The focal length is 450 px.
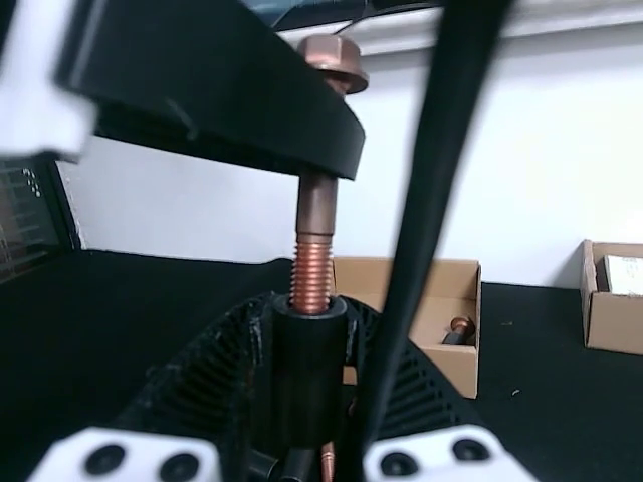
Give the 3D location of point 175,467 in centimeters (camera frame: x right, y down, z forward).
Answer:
(-2.5, 3.5, 7.1)

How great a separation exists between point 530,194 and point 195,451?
1.432ft

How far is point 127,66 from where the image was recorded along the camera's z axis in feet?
0.204

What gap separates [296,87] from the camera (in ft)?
0.288

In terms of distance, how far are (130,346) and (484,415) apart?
32.9 centimetres

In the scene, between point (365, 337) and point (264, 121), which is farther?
point (365, 337)

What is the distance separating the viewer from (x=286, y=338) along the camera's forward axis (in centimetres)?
11.2

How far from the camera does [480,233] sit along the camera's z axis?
18.72 inches

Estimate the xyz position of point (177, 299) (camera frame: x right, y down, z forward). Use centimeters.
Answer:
(-18.0, 6.8, 52.7)

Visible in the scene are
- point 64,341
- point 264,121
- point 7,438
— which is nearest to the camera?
point 264,121

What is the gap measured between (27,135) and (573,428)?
33.0 cm

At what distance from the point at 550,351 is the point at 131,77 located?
38.4cm

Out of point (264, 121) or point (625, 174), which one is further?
point (625, 174)

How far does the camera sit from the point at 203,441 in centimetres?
7.6

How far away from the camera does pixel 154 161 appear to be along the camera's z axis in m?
0.598

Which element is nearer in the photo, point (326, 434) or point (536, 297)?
point (326, 434)

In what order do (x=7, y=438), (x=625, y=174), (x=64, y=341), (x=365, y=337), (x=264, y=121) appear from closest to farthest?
(x=264, y=121) < (x=365, y=337) < (x=7, y=438) < (x=625, y=174) < (x=64, y=341)

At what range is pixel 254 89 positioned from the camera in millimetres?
79

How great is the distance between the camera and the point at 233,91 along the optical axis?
0.075 m

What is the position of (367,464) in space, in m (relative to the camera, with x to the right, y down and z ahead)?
(0.006, 0.036, 0.073)

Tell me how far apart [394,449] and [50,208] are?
0.729 m

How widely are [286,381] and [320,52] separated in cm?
8.0

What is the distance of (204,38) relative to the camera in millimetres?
68
